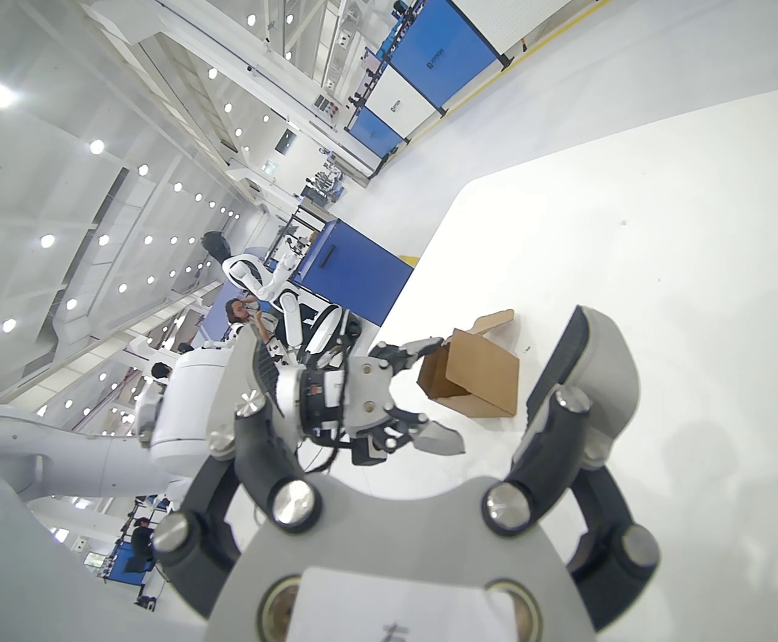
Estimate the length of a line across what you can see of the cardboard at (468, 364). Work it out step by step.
True span ≈ 13.2 cm
Edge pixels: (421, 366), (519, 362)
Span in pixels = sqrt((519 - 421)^2 + (366 - 362)^2) = 98 px
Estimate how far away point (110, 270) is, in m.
4.78
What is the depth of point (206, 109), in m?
5.06
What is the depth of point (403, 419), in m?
0.27
